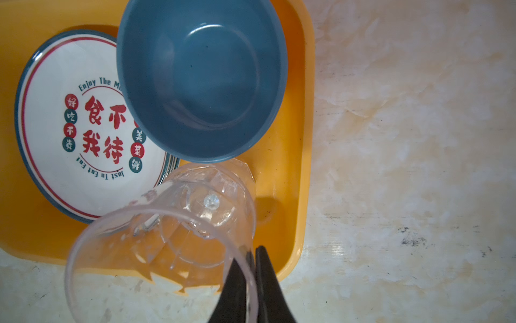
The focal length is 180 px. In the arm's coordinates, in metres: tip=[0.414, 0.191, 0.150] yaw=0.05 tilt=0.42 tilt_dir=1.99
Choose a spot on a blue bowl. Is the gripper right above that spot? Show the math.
Blue bowl: pixel (201, 83)
Going straight down, the gripper lands at: (266, 188)
Error right in the image ≈ -0.052 m
Error up in the image ≈ 0.103 m
Image right, in the arm's axes = (cos(yaw), sin(yaw)) = (cos(0.05), sin(0.05)) = (0.999, 0.050)
Image up, in the arm's axes = (-sin(yaw), cos(yaw)) = (-0.050, 0.999)
Move = error right · image right + error up · image up = -0.052 · (0.999, 0.050) + 0.103 · (-0.050, 0.999) = (-0.057, 0.100) m
Goal = tip + move = (0.414, 0.191) + (-0.057, 0.100) = (0.357, 0.291) m
Distance to move = √((-0.057)² + 0.100²) = 0.115 m
Lined up (within 0.02 m)? 0.115 ≥ 0.02, so no
